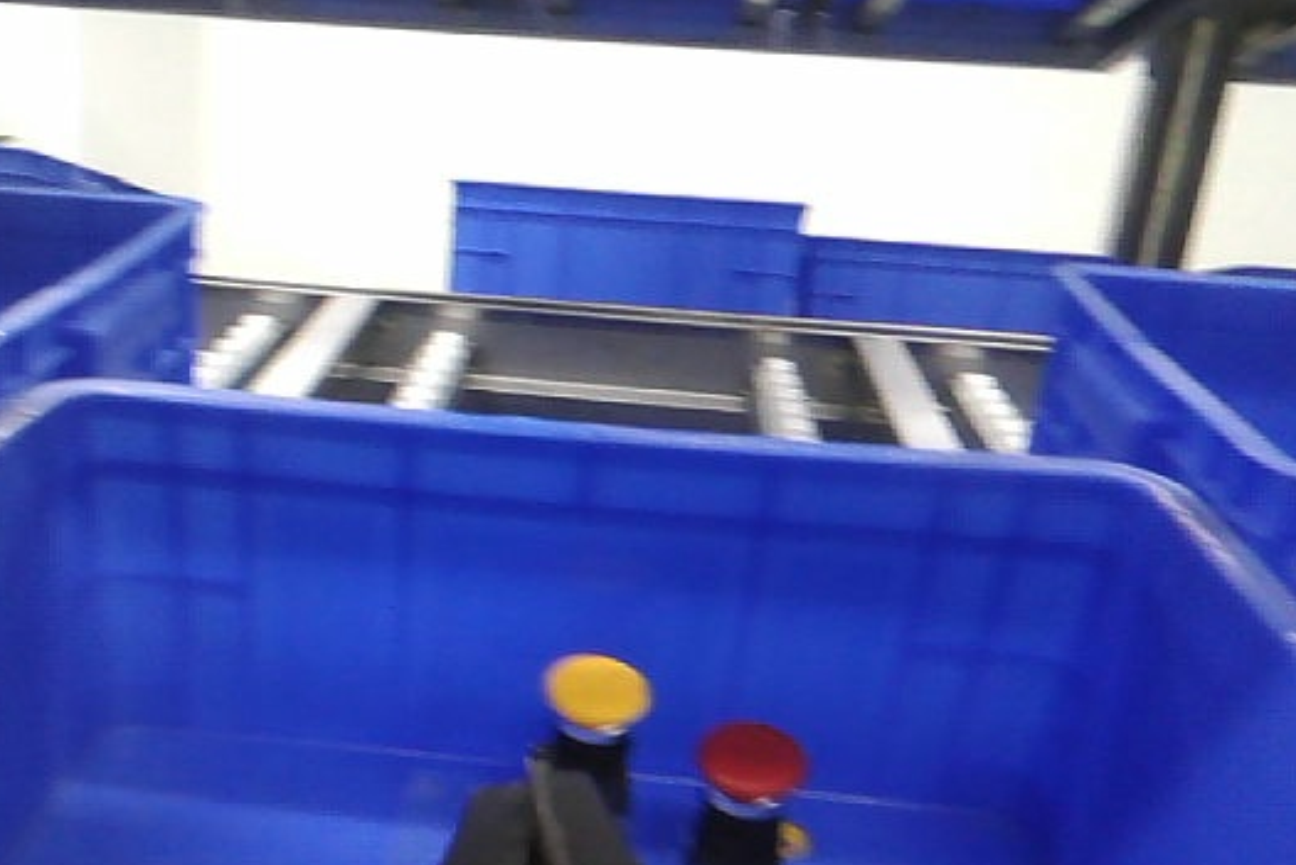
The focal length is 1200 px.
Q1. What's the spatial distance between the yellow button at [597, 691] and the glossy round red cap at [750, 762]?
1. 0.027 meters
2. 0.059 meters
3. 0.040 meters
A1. 2

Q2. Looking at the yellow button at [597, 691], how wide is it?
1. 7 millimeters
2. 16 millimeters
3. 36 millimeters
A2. 3

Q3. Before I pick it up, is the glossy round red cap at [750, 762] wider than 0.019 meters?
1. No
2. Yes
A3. 2

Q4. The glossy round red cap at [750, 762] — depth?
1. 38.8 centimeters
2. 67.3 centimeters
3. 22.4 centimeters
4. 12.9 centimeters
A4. 1

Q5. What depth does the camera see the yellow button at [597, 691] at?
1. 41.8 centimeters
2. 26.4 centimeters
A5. 1

